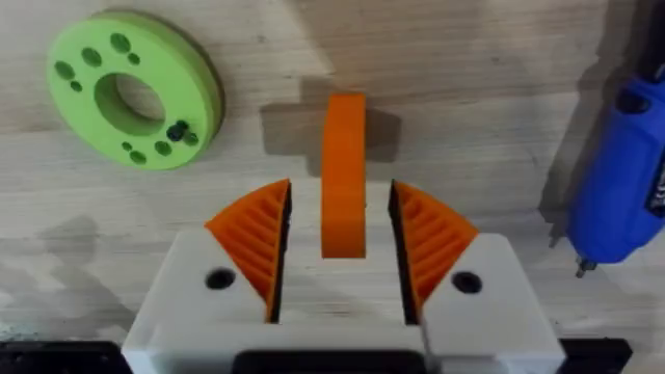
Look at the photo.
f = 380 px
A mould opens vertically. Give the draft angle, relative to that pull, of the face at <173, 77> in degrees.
89

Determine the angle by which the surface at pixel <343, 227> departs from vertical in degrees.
68

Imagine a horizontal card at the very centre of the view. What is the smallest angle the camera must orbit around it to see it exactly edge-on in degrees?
53

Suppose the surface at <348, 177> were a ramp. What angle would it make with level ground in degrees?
56

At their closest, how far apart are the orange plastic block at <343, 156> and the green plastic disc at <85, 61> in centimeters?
6

